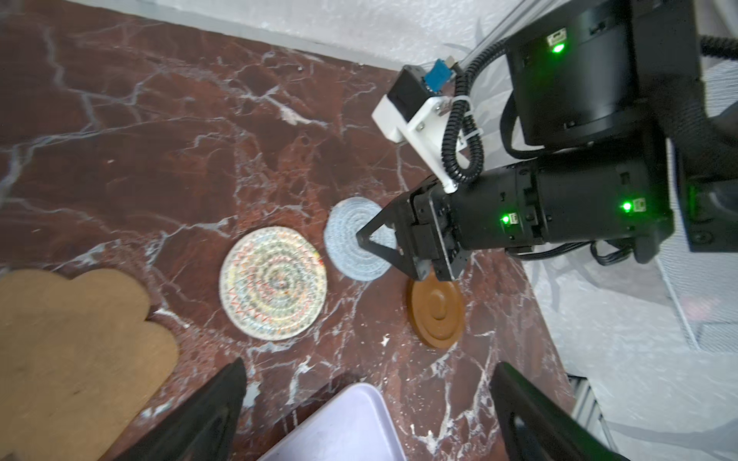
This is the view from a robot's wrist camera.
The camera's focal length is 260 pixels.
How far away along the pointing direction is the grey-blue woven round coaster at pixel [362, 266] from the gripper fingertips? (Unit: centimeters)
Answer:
21.2 centimeters
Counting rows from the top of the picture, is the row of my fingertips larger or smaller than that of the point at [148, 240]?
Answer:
larger
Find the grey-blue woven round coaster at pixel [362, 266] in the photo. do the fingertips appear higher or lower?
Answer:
lower
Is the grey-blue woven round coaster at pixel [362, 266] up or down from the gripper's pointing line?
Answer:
down
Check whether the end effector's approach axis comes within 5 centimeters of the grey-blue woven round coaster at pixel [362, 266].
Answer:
no
